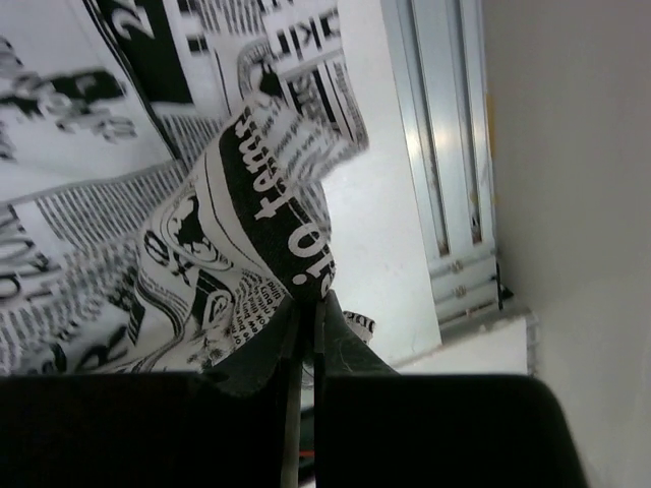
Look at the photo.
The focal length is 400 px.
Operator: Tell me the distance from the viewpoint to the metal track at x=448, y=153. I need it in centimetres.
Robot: 28.7 centimetres.
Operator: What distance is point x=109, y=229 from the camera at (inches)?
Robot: 9.2 inches.
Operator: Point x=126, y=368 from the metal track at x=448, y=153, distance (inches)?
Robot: 9.9 inches.
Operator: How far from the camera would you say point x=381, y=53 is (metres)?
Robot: 0.233 metres.
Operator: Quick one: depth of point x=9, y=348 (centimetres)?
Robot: 23.1 centimetres.
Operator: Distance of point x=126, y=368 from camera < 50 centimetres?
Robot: Yes.
